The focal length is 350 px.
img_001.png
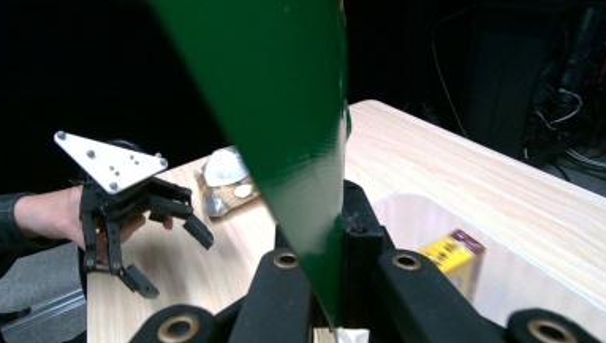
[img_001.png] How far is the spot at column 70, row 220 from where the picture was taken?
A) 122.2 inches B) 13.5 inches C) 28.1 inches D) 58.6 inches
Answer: B
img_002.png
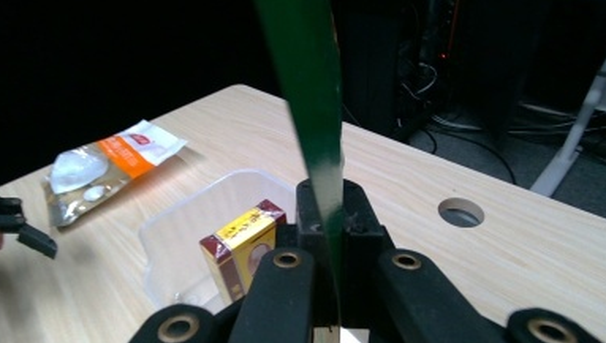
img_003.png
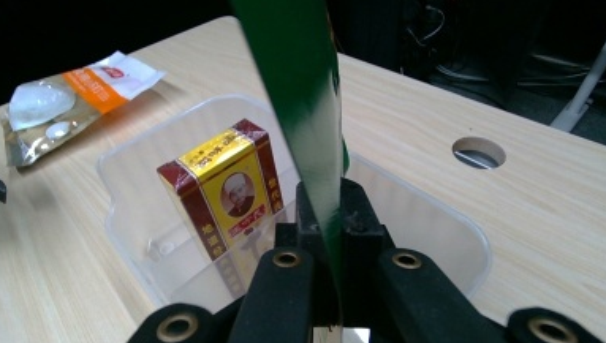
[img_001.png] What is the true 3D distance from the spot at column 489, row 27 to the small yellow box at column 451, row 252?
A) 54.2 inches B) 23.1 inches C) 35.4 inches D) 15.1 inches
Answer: A
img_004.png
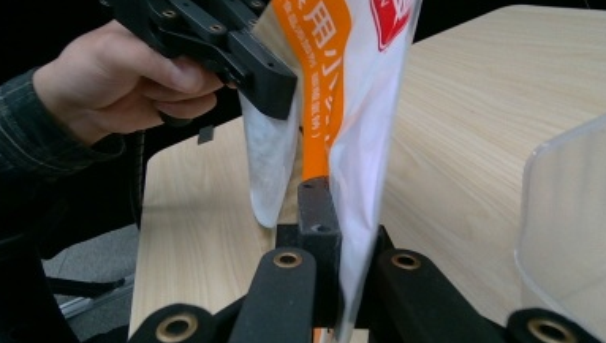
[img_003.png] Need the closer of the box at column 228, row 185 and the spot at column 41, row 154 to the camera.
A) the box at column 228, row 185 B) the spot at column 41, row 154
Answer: A
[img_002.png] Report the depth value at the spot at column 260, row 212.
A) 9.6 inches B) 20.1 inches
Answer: A
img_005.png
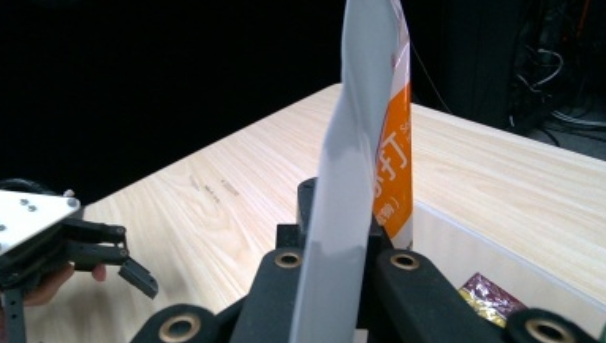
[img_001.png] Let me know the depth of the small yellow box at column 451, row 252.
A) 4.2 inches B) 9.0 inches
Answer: B
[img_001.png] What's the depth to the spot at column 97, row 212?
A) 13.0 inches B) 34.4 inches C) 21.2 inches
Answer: A
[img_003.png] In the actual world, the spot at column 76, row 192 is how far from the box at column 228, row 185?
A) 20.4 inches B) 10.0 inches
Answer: B
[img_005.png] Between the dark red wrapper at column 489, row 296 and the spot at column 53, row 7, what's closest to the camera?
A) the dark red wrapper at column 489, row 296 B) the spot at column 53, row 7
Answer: A
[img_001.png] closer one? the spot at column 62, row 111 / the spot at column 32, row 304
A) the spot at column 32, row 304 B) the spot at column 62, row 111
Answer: B
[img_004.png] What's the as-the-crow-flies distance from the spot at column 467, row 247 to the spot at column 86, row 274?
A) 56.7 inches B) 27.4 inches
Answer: A
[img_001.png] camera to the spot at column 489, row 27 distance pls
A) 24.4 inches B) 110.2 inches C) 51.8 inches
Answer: C
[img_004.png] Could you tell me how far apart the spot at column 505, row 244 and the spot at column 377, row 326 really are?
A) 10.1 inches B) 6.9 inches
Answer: B
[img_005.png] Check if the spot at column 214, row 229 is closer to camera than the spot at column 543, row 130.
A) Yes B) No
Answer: A
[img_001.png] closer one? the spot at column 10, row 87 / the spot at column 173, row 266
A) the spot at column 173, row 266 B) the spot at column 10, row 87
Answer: A
